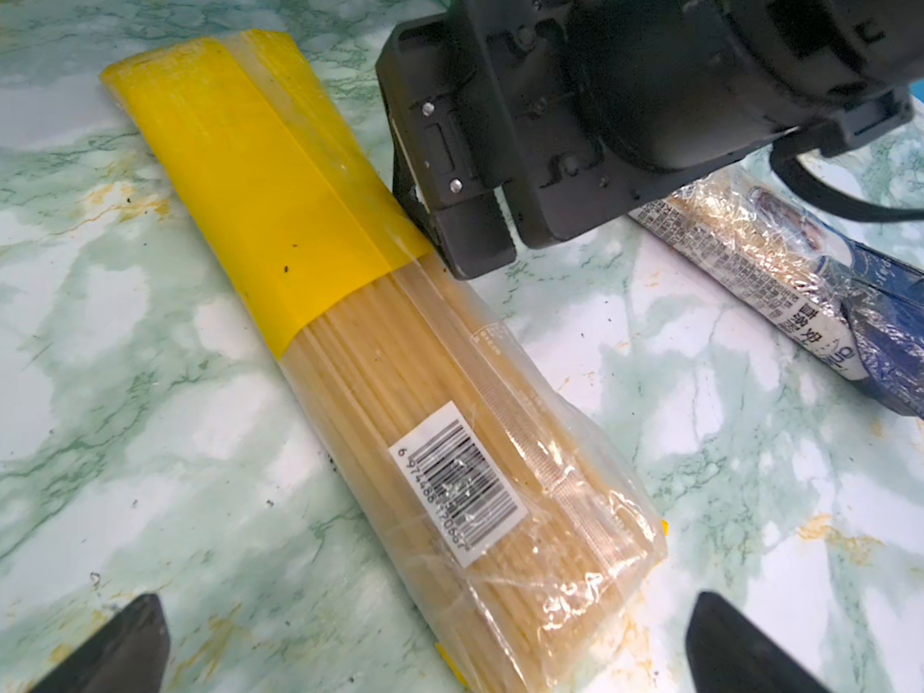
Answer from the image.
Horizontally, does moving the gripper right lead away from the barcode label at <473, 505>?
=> nope
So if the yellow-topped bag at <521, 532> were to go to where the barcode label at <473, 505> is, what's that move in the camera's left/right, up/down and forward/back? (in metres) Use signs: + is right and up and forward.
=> -0.013, +0.007, +0.001
